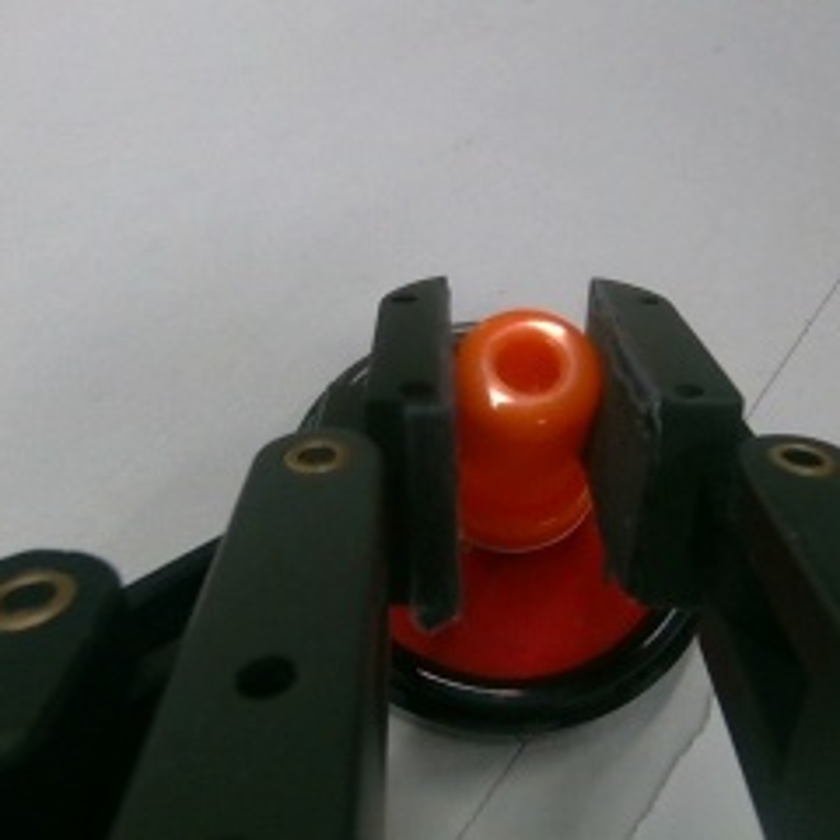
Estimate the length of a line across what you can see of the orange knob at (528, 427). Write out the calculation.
Real span ≈ 3.1 cm
Edges: (528, 313), (528, 547)
Span in the image = 547 - 313 = 234 px
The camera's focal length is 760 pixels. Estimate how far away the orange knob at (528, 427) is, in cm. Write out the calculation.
Depth = focal length × real span / span in the image = 760 × 3.1 / 234 = 10.1 cm
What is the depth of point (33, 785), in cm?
4.6
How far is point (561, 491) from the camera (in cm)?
10.0
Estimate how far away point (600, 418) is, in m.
0.094
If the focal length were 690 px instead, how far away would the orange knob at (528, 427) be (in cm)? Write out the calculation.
Depth = focal length × real span / span in the image = 690 × 3.1 / 234 = 9.1 cm
